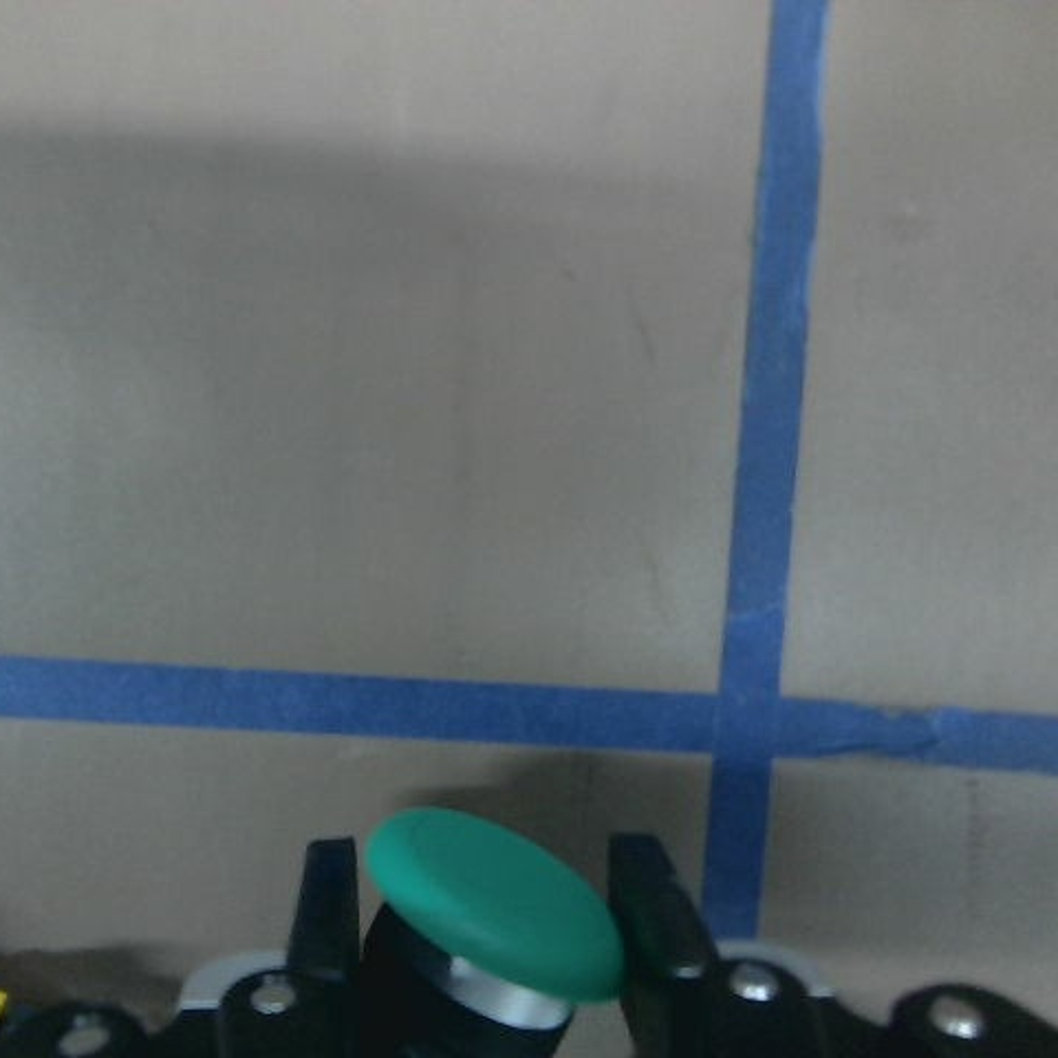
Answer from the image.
- what depth is the green button at
- Approx. 0.140 m.
- Roughly how long would you say the green button is?
- Approx. 0.038 m.
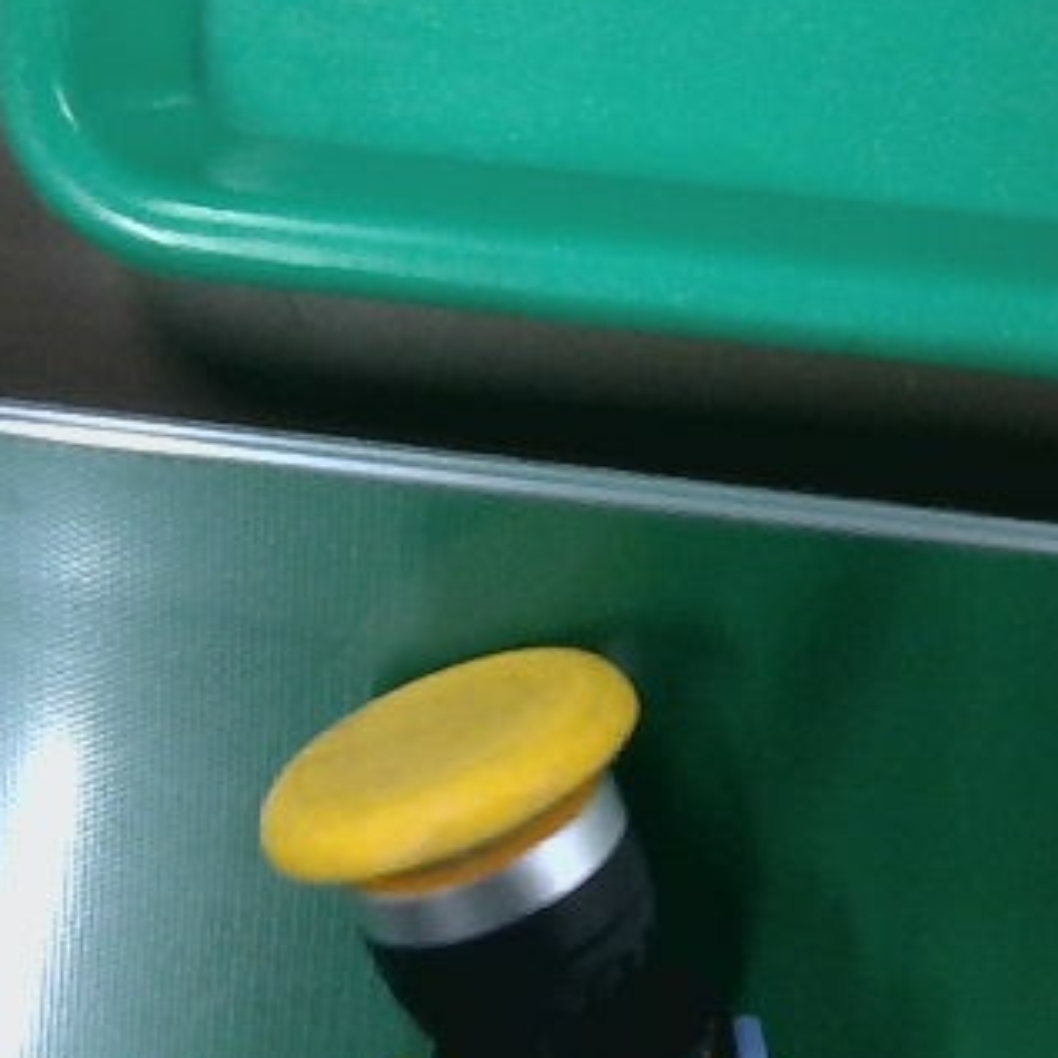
- what depth is the yellow button at pixel x=478, y=749 at
- Approx. 0.155 m.
- Roughly how long would you say the yellow button at pixel x=478, y=749 is?
- Approx. 0.041 m.
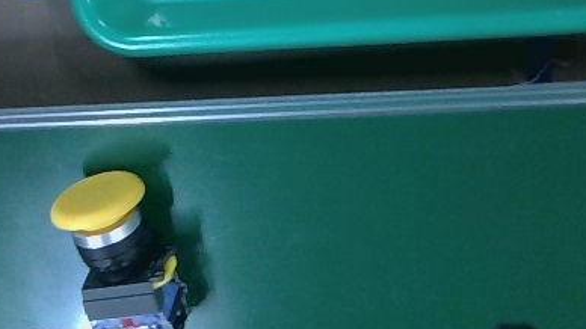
- what depth is the yellow button at pixel x=91, y=206 at
- Approx. 0.258 m.
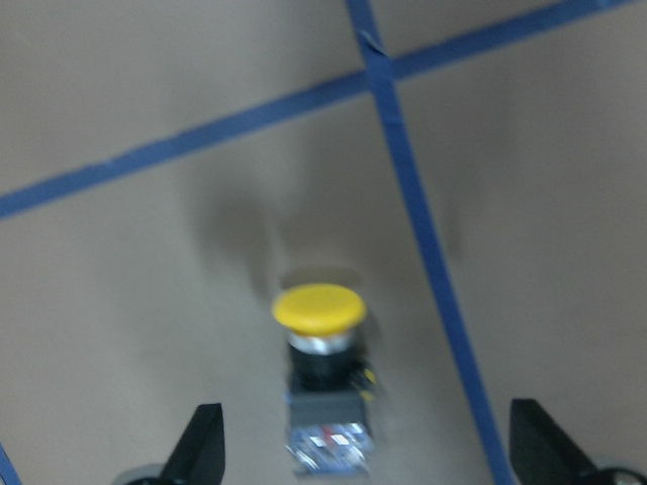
- what depth is the yellow button at
- Approx. 0.197 m.
